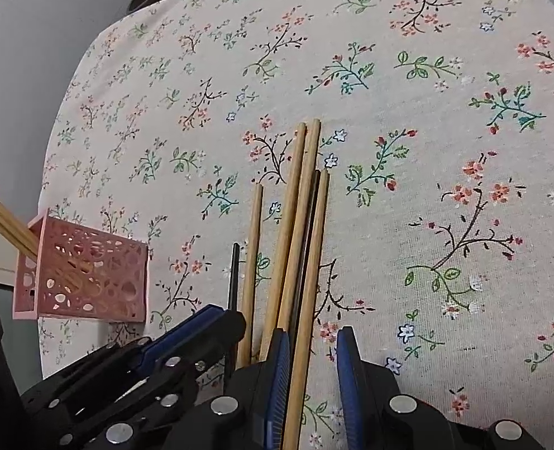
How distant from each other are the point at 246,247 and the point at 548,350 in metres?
0.18

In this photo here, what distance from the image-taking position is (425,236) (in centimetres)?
16.1

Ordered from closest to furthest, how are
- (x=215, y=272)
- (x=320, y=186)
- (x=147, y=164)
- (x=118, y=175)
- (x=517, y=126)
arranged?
(x=517, y=126) < (x=320, y=186) < (x=215, y=272) < (x=147, y=164) < (x=118, y=175)

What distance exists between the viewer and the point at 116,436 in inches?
2.42

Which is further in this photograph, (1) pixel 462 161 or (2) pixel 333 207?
(2) pixel 333 207

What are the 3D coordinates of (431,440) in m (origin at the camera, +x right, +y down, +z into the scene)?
(0.033, 0.047, 0.059)

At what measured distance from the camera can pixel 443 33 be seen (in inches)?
7.22

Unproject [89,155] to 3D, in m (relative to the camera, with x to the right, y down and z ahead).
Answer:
(-0.253, -0.097, 0.408)

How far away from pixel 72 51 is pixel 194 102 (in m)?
0.60

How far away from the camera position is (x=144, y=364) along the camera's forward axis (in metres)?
0.15

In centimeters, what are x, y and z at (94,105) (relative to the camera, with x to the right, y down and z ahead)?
(-27.3, -18.0, 43.7)

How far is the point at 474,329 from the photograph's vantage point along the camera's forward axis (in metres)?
0.13

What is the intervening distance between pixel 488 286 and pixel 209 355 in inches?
5.35

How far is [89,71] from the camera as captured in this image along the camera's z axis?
460 mm

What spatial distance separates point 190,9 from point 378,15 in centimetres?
27.9

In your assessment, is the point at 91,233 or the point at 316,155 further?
the point at 91,233

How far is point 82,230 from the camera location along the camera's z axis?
23.3 centimetres

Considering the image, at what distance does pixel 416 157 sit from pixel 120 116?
35.9cm

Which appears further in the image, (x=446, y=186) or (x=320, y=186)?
(x=320, y=186)

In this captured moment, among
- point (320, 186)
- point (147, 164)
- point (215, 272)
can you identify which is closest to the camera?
point (320, 186)

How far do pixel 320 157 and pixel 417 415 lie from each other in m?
0.17

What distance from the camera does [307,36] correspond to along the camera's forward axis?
0.813 ft

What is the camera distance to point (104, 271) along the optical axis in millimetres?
243
